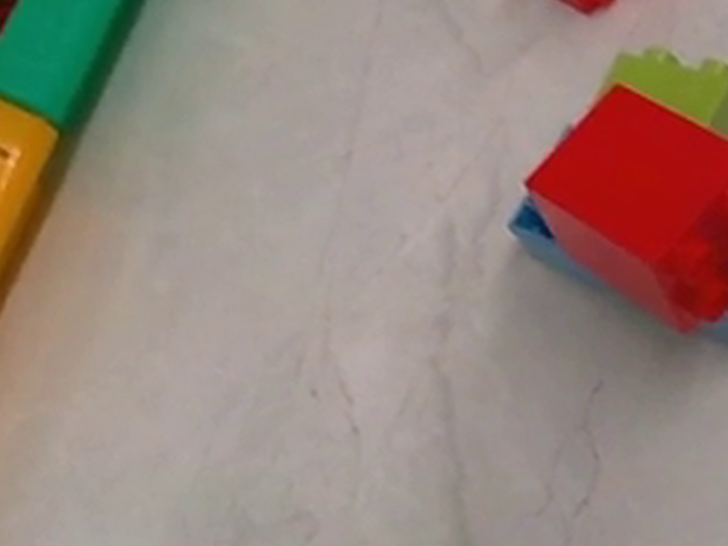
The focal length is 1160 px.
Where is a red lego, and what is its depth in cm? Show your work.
Pixel: (647, 195)
Edge pixels: (607, 279), (710, 133)
Size in pixels = sqrt((710 - 607)^2 + (279 - 133)^2) = 179 px
True size ≈ 3.8 cm
Depth = focal length * true size / size in pixels = 1160 * 3.8 / 179 = 24.6 cm
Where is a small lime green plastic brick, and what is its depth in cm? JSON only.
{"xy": [700, 92], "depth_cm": 27.0}
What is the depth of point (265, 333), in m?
0.332
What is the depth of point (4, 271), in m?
0.393
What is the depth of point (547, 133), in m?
0.324
